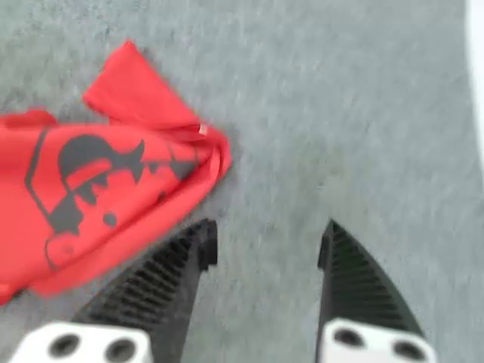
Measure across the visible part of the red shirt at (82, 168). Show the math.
Actual size ≈ 12.6 cm
Endpoints: (53, 117), (132, 254)
Apparent size = √((132 - 53)² + (254 - 117)²) = 158 px
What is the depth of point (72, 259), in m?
0.237
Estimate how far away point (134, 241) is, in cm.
26.0
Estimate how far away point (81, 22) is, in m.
0.301
